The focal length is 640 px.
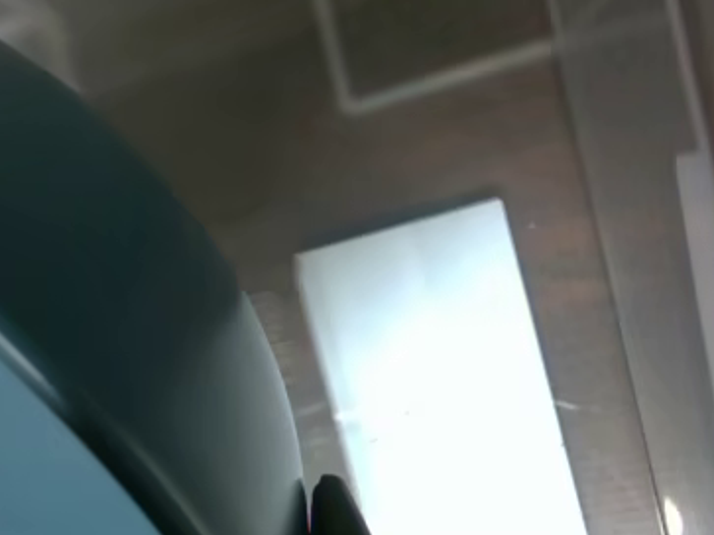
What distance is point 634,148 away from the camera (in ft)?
0.660

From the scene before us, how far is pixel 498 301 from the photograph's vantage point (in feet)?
0.676

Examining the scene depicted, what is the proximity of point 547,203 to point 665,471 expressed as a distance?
9.1 centimetres

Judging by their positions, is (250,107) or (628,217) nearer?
(628,217)

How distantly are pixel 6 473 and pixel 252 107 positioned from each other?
0.475ft

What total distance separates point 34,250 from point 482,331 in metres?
0.166

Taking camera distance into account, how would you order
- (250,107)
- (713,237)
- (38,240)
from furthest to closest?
(250,107)
(713,237)
(38,240)

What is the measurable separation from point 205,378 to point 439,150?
6.11 inches

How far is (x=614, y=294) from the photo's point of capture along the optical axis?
20.4cm

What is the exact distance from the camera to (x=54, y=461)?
0.386 ft

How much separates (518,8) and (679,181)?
0.234 feet

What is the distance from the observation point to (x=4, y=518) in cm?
12.6

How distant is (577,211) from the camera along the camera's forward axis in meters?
0.205

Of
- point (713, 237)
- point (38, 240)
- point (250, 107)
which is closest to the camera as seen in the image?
point (38, 240)

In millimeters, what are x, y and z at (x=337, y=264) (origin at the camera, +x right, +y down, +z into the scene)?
(-7, -1, 216)

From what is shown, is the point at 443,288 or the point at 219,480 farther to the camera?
the point at 443,288

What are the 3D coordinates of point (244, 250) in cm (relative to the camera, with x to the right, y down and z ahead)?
(-4.1, -0.6, 22.7)

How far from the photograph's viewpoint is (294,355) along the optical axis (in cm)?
22.4

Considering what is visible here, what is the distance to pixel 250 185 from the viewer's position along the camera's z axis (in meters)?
0.225

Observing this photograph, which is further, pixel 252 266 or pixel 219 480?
pixel 252 266

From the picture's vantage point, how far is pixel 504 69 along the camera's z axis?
0.678 feet

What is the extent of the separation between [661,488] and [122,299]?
196 millimetres

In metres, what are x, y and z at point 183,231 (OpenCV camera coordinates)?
(-0.023, -0.005, 0.084)
